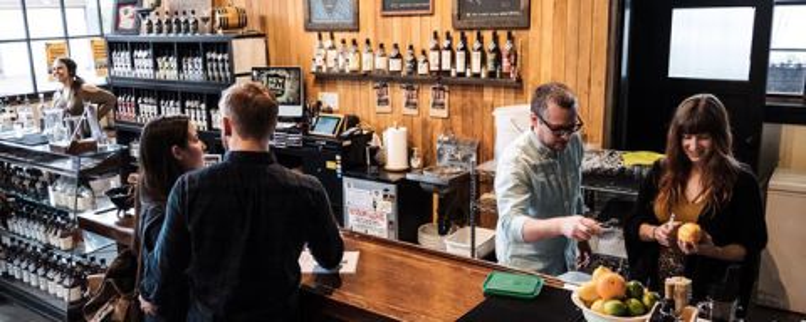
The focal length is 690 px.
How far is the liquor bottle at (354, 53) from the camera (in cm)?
528.9
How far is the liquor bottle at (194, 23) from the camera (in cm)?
600.0
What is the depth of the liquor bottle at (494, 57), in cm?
455.5
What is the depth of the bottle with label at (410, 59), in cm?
494.1
